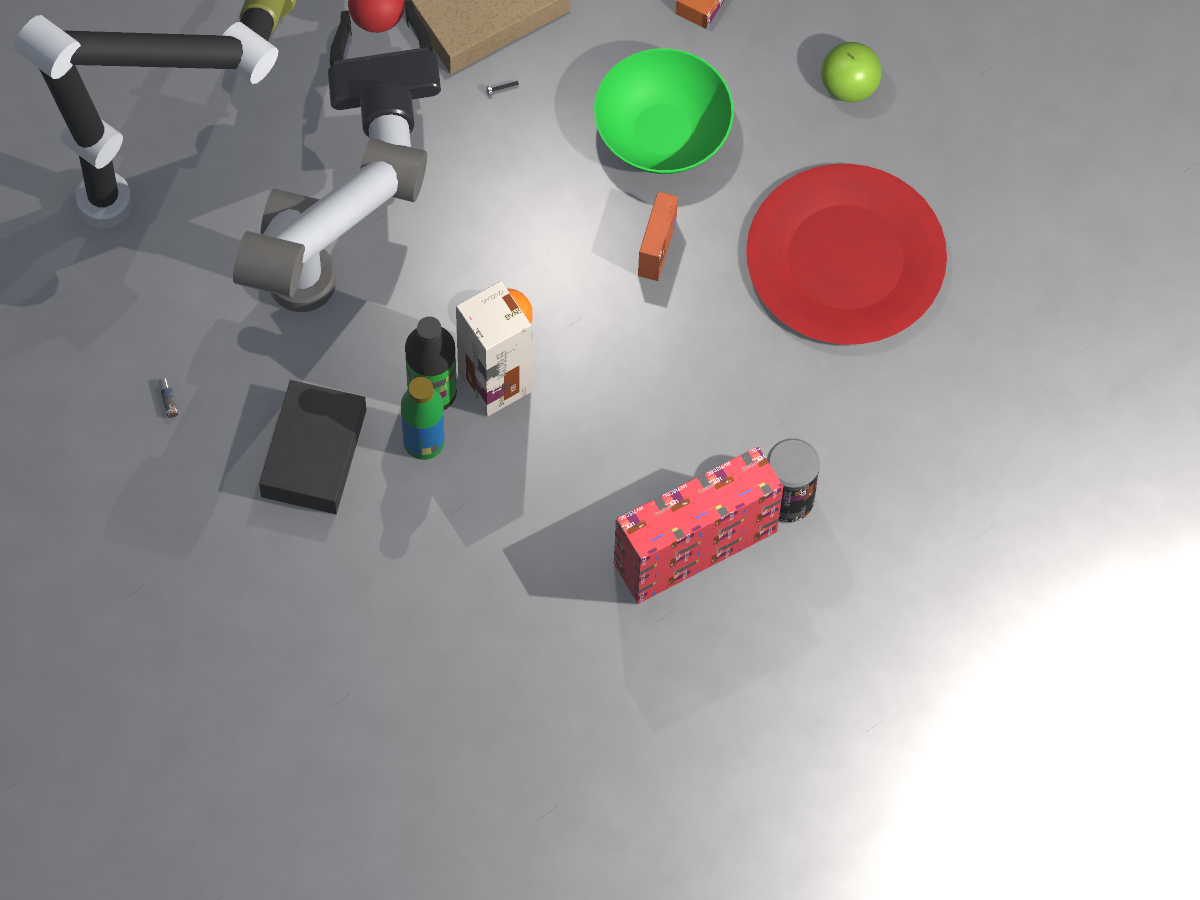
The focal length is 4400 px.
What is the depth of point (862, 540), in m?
5.529
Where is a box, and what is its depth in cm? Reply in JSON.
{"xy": [657, 236], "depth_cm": 561.0}
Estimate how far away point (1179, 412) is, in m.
5.604
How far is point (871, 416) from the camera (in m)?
5.596
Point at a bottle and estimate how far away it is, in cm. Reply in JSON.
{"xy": [432, 358], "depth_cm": 545.3}
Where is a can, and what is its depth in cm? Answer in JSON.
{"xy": [795, 476], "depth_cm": 542.9}
